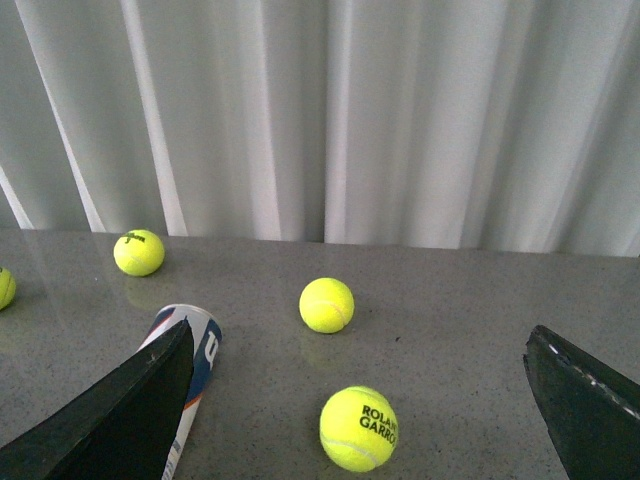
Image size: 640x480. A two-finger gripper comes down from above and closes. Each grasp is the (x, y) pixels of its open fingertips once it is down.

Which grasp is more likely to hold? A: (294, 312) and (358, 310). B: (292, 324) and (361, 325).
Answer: A

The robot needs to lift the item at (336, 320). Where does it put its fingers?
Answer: [[291, 309], [360, 307]]

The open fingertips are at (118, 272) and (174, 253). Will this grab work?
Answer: No

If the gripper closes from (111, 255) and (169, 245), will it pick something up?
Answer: Yes

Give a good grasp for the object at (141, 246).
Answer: [[108, 262], [171, 247]]

